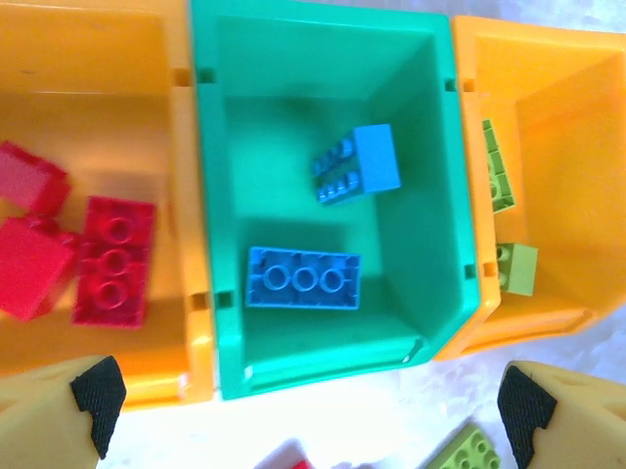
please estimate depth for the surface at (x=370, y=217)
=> 9.9 inches
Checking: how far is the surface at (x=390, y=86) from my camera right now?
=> 8.8 inches
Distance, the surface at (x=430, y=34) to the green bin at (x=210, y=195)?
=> 5.1 inches
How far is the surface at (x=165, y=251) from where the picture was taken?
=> 8.6 inches
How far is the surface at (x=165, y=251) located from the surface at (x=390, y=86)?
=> 6.3 inches
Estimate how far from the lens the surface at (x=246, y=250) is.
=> 9.0 inches
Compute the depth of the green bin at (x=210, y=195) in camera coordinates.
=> 5.9 inches
